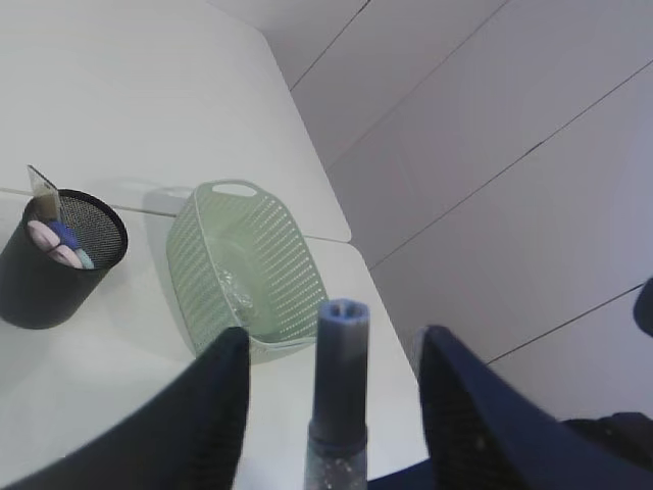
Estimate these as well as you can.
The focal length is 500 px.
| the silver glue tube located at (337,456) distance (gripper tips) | 2 cm. |
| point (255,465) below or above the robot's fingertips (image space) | Below. |
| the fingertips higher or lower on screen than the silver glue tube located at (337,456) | Higher. |
